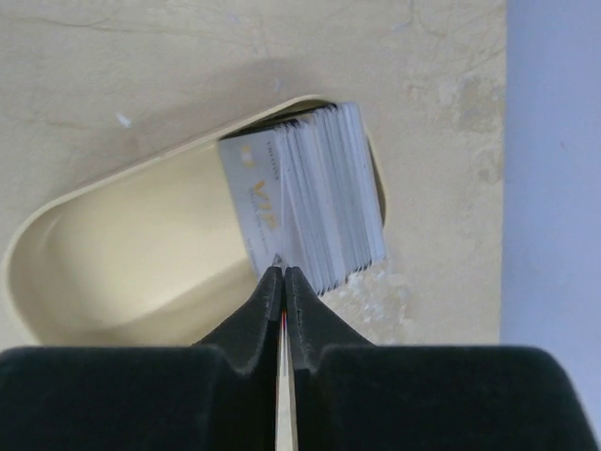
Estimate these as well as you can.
the silver card depth (from camera): 8.3 inches.
width across the credit cards: 3.0 inches.
range the silver card located at (251, 188) to the credit cards located at (332, 197): 1.7 inches.
